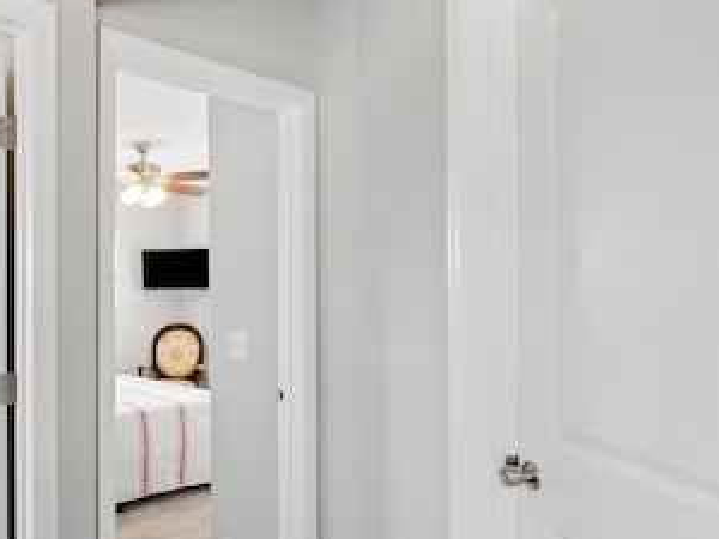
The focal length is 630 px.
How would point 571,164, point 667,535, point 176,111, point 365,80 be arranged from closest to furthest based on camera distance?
point 667,535, point 571,164, point 365,80, point 176,111

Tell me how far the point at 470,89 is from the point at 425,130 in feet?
0.83

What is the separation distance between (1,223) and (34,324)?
313 millimetres

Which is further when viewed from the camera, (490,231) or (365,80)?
(365,80)

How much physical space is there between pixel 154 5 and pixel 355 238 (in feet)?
3.34

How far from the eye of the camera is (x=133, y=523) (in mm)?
3318

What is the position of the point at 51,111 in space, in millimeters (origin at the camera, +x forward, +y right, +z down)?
(1556, -825, -430)

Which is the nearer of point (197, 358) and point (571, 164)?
point (571, 164)

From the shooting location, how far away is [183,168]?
5614 millimetres

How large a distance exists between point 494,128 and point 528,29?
8.4 inches

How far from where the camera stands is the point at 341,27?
7.70 feet

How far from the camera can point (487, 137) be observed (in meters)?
1.54

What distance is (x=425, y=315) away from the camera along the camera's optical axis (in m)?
1.79

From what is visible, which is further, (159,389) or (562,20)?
(159,389)

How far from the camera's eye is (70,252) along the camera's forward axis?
1617mm

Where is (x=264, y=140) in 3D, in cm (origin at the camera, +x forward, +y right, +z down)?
(265, -42, -55)

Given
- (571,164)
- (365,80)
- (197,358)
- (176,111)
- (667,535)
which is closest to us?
(667,535)

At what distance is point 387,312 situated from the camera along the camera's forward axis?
2.06 meters

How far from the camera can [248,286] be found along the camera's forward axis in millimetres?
2712

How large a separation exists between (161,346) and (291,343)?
4427 millimetres

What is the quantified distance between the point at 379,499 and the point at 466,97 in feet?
4.25

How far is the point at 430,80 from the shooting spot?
69.0 inches

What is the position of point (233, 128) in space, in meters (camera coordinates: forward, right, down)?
(2.77, -0.57, -0.63)
